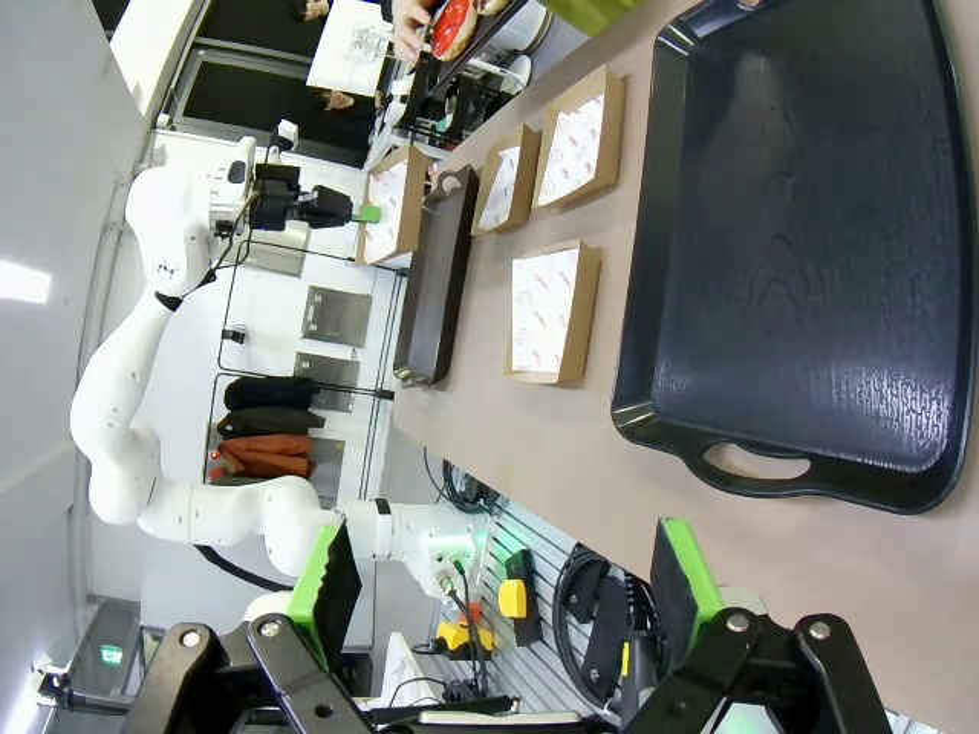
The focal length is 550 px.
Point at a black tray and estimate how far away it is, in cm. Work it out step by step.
Location: (439, 306)
Edge pixels: (417, 384), (454, 171)
Apparent size = √((454 − 417)² + (384 − 171)²) = 216 px
Physical size ≈ 40.0 cm
Depth = focal length × physical size ÷ apparent size = 550 × 40.0 ÷ 216 = 101.9 cm
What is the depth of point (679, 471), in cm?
40.3
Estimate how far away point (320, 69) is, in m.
2.574
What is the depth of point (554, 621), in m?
0.741
